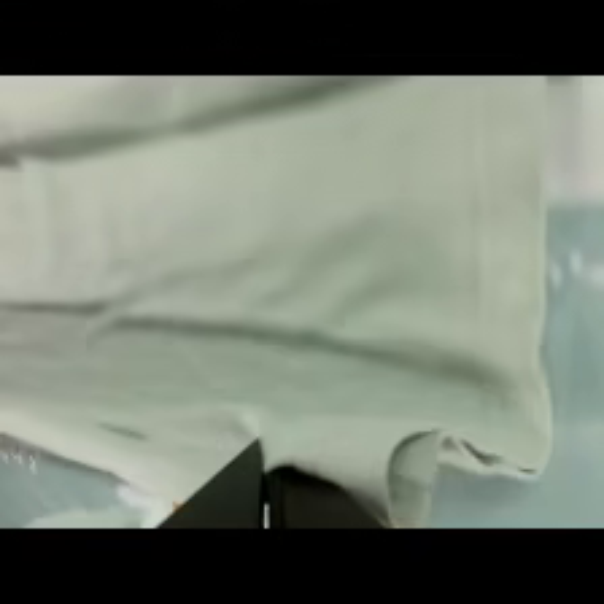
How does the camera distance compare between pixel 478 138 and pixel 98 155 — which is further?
pixel 98 155

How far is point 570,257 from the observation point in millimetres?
199

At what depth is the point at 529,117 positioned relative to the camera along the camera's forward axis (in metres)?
0.19

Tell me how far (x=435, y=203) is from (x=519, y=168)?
0.03 m

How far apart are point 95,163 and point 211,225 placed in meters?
0.07

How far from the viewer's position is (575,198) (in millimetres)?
192

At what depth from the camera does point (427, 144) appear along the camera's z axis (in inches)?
8.30

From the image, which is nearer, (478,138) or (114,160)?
(478,138)

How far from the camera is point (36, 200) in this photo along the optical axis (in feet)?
1.04

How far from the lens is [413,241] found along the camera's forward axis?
224 millimetres

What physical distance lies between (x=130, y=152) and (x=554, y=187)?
0.569 feet

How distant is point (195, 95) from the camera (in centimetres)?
24.9

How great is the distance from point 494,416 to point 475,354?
0.02 m

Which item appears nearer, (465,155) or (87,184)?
(465,155)

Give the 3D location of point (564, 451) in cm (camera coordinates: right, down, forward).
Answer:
(10.7, 4.1, 22.0)

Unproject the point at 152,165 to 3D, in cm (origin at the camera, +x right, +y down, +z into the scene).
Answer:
(-4.8, -7.4, 26.9)

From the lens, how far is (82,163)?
292mm

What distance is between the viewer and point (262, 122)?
0.24 m

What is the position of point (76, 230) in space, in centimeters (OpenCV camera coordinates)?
(-9.2, -5.2, 30.6)

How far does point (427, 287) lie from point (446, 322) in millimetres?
15

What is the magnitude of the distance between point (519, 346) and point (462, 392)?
2.7 cm
